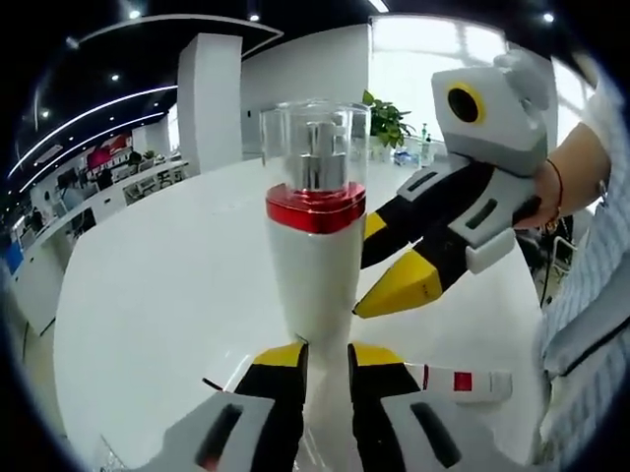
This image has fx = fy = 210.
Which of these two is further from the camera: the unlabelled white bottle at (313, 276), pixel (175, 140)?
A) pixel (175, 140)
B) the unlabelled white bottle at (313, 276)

A

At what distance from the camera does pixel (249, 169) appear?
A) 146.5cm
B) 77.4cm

B

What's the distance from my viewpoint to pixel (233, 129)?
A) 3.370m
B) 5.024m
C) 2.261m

C

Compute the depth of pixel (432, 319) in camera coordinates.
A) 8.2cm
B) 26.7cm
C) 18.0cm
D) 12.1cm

C

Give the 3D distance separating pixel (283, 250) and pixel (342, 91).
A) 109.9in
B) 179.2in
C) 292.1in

A

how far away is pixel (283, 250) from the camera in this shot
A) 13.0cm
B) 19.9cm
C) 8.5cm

C

